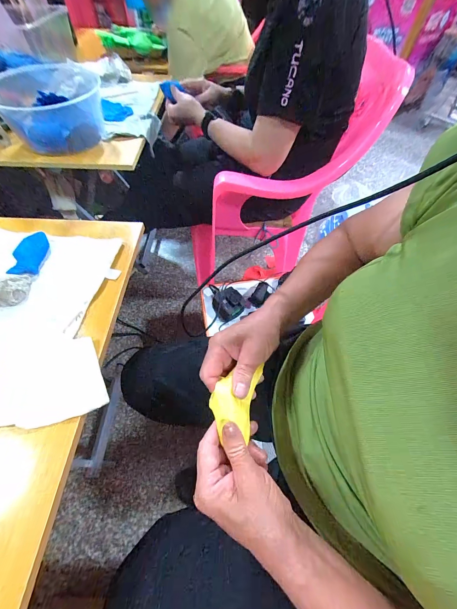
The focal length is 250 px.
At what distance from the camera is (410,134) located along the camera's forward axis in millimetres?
1902

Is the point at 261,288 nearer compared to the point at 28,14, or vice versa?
the point at 261,288

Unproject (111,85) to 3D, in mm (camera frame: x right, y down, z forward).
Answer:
(-379, -713, 822)

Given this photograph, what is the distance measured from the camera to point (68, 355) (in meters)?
0.350

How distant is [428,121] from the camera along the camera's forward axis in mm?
2041

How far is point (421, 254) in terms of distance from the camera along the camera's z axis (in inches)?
7.95

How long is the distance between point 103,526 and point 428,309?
0.845 m

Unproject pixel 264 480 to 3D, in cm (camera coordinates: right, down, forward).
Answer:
(3.2, 15.7, 22.7)

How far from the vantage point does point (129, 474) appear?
0.692m

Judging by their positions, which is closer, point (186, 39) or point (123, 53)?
point (186, 39)

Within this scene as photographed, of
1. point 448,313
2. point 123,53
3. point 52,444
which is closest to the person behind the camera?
point 448,313

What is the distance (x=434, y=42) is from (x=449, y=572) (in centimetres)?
270.4

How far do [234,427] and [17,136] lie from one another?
30.52 inches

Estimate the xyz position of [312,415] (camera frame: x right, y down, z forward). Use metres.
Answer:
(0.097, 0.128, 0.292)

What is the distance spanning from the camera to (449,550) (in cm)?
14.0

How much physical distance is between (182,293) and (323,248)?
0.744 meters

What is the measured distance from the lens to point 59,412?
315 millimetres

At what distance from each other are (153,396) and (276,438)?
0.576 meters

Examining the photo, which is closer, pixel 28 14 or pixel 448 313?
pixel 448 313

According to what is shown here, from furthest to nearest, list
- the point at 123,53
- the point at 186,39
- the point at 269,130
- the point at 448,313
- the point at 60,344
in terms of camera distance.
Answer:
the point at 123,53, the point at 186,39, the point at 269,130, the point at 60,344, the point at 448,313

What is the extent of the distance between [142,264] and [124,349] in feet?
1.267

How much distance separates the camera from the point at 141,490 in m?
0.674

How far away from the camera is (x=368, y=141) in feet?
1.808
